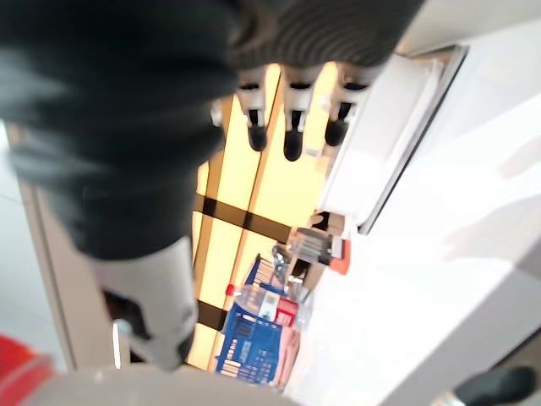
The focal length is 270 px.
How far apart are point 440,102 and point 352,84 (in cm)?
29.2

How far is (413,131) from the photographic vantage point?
0.344 m

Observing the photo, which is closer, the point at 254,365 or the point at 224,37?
the point at 224,37

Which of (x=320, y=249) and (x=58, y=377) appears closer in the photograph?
(x=58, y=377)

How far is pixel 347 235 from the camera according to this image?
1.971ft

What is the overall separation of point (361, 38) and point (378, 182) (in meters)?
0.346

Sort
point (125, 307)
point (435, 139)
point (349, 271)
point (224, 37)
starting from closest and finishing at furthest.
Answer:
point (224, 37)
point (125, 307)
point (435, 139)
point (349, 271)

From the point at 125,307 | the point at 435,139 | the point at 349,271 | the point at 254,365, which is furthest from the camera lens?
the point at 254,365

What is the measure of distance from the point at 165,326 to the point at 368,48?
11.0cm

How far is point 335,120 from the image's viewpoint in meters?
0.162

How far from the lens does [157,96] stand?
50mm

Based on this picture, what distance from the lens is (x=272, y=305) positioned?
673 mm

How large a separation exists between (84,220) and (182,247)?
24 millimetres

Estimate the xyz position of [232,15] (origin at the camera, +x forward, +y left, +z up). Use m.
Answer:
(0.052, 0.005, 0.039)

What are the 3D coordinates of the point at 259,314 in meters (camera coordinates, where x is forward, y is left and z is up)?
(0.663, -0.003, -0.244)

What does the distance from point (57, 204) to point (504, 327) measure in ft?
0.817

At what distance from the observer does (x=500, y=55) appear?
9.77 inches

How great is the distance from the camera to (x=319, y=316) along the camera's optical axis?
2.001 feet

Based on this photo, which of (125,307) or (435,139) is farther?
(435,139)

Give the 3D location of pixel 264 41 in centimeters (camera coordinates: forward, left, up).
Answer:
(7.4, -0.2, 4.8)

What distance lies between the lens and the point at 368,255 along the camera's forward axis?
416 millimetres

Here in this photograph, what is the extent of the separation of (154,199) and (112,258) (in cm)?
2.1

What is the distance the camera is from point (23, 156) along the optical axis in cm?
5.2
